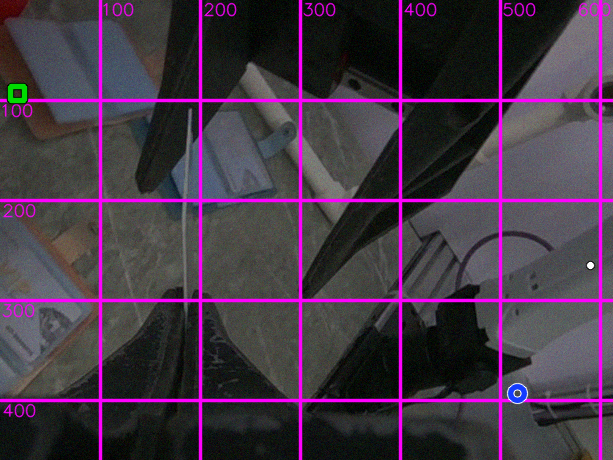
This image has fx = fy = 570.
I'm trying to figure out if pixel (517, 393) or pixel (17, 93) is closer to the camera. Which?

pixel (17, 93)

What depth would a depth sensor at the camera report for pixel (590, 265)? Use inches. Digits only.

18.4

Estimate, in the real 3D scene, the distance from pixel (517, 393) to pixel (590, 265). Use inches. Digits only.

18.3

